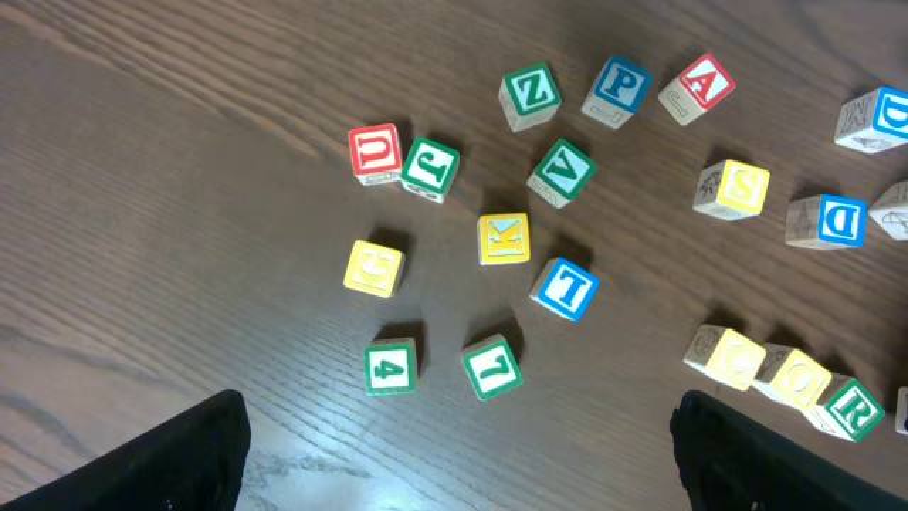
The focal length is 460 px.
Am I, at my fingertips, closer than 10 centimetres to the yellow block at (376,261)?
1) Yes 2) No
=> 2) No
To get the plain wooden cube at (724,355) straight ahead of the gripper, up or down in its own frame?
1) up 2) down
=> 2) down
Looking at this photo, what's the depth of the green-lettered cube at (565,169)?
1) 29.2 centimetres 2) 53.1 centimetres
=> 1) 29.2 centimetres
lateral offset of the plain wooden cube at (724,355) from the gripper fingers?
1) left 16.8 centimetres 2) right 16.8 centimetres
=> 2) right 16.8 centimetres
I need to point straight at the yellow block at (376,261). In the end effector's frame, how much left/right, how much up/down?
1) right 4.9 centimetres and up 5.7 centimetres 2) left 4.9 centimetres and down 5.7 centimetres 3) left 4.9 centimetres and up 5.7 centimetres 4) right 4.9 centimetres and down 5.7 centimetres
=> 2) left 4.9 centimetres and down 5.7 centimetres
